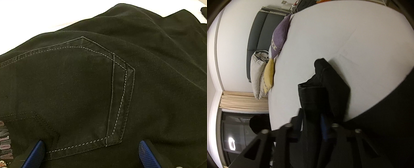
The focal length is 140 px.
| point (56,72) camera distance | 0.130 m |
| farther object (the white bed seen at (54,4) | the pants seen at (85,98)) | the white bed |
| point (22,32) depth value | 0.235 m |
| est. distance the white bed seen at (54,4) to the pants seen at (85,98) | 0.307 m |
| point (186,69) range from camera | 0.159 m |
